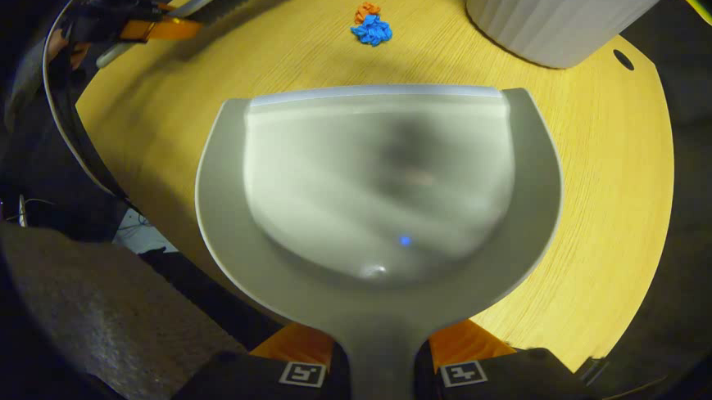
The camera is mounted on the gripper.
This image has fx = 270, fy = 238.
What's the spatial distance between the surface at x=368, y=221 and the surface at x=292, y=8? Use a full sentence. The vector from the surface at x=368, y=221 to the surface at x=292, y=8 has a length of 355 millimeters.
So how far away from us is the surface at x=172, y=144 in this picture? Use a full sentence. Judging by eye, the surface at x=172, y=144 is 253 millimeters from the camera.
Guess how far the surface at x=368, y=221 is from the lens. Use a full sentence. The camera is separated from the surface at x=368, y=221 by 161 millimeters.
Checking: how far is the surface at x=551, y=52 from my camera right now? Use a full sentence. The distance between the lens and the surface at x=551, y=52 is 185 millimeters.
